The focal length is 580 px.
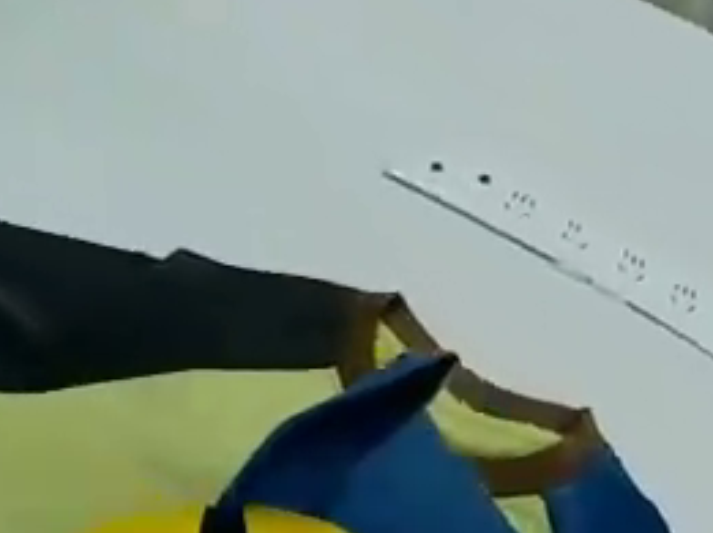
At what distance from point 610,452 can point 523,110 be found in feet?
0.976

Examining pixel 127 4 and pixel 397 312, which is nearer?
pixel 397 312

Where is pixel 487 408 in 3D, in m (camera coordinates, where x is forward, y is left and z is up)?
(0.268, -0.065, -0.068)

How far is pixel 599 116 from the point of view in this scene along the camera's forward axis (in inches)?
18.51

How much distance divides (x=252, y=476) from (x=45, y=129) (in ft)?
1.240

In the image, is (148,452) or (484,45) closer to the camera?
(148,452)

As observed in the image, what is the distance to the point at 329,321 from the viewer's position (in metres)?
0.293

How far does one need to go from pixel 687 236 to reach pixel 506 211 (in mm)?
150

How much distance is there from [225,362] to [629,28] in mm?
649

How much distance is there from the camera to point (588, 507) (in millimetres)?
237

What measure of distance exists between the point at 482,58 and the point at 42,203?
1.337 feet

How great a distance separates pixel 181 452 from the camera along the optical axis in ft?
0.776

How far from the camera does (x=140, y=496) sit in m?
0.220

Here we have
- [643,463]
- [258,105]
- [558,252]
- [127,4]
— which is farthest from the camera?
[127,4]

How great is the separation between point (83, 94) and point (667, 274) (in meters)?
0.468

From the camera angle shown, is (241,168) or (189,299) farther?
(241,168)

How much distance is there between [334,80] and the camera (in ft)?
1.520

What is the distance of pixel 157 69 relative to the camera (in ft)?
1.496

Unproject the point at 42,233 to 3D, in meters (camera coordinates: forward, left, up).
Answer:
(0.312, 0.190, 0.019)

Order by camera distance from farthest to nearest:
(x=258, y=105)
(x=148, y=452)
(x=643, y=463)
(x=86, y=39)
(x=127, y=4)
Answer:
(x=127, y=4)
(x=86, y=39)
(x=258, y=105)
(x=643, y=463)
(x=148, y=452)

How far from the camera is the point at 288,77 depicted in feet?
1.507

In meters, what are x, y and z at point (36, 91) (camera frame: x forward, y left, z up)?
(0.426, 0.272, 0.154)

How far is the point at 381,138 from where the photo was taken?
41.2 cm
